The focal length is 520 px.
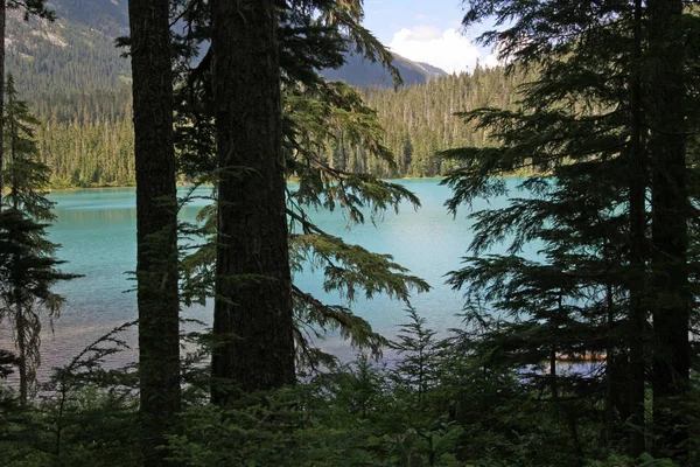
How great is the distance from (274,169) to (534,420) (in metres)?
3.12

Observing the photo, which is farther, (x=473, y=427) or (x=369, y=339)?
(x=369, y=339)

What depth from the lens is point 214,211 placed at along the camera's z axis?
5.96m

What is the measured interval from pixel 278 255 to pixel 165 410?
1.14 meters

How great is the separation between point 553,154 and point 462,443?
7.89 ft

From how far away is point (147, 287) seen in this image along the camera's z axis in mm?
2357

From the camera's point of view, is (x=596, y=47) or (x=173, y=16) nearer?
(x=596, y=47)

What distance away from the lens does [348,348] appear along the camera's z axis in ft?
41.2

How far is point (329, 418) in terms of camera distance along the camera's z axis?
3.13 m

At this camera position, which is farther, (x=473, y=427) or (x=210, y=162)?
(x=210, y=162)

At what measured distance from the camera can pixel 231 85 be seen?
3287 mm

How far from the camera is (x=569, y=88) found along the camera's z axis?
4.05 meters

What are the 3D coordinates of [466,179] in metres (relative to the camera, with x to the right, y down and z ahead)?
(1.01, -0.47, 4.53)

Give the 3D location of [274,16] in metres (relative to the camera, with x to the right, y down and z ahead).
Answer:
(-0.50, -1.43, 3.43)

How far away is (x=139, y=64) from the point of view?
3.83m

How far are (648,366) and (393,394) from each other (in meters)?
2.19

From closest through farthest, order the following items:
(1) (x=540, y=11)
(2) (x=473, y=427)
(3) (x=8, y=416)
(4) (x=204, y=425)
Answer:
(4) (x=204, y=425), (3) (x=8, y=416), (2) (x=473, y=427), (1) (x=540, y=11)

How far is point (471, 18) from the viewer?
4.82m

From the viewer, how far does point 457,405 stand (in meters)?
4.07

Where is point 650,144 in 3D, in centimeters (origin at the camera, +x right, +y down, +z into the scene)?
(231, -69, 399)

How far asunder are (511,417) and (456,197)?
1.84 metres

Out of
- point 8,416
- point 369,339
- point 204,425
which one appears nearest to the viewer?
point 204,425

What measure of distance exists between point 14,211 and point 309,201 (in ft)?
12.2
